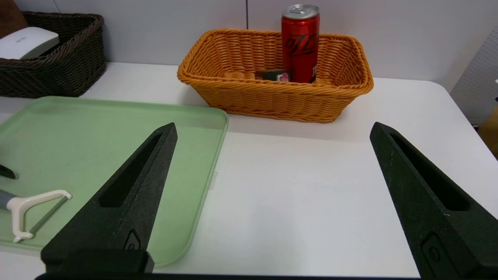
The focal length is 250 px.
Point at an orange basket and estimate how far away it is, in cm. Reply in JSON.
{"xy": [230, 53], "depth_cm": 51.7}
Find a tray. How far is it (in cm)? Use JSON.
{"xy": [71, 137], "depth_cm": 40.8}
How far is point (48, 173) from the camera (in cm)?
35.4
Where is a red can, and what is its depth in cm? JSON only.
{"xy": [300, 14], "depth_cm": 35.4}
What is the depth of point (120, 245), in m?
0.066
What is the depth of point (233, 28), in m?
0.502
